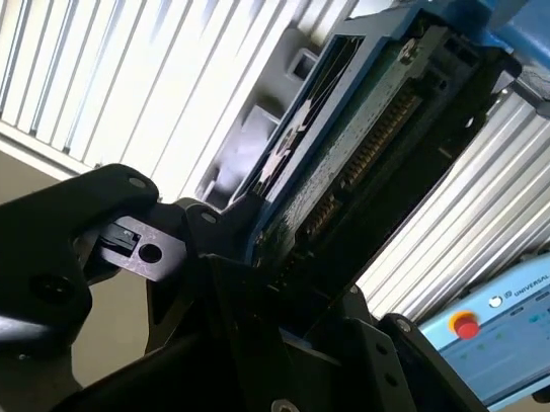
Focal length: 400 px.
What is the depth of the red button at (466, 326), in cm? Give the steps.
Real span ≈ 3.1 cm
Endpoints: (456, 332), (477, 322)
Span in pixels = √((477 − 456)² + (332 − 322)²) = 23 px
Distance = focal length × real span ÷ span in pixels = 400 × 3.1 ÷ 23 = 53.9 cm
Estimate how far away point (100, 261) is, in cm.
9.9
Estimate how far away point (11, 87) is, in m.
0.439
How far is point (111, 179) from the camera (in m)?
0.101
